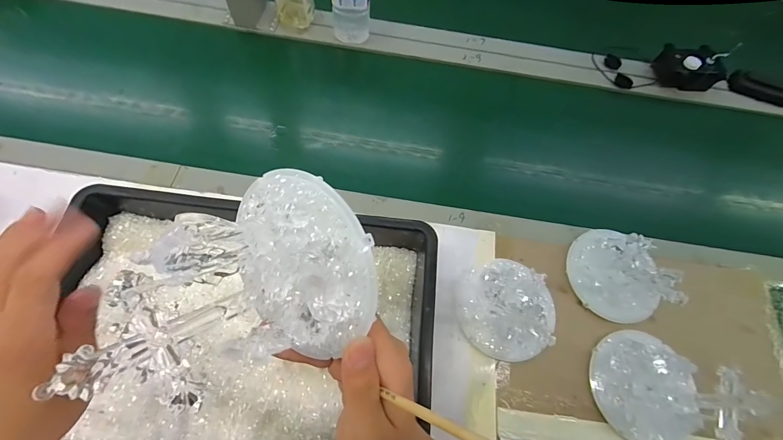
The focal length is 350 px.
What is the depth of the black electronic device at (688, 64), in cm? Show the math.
Edge pixels: (650, 65), (726, 70)
Actual size ~ 14.2 cm
Size in the image = sqrt((726 - 650)**2 + (70 - 65)**2) = 76 px
Depth = focal length * actual size / size in the image = 350 * 14.2 / 76 = 65.4 cm
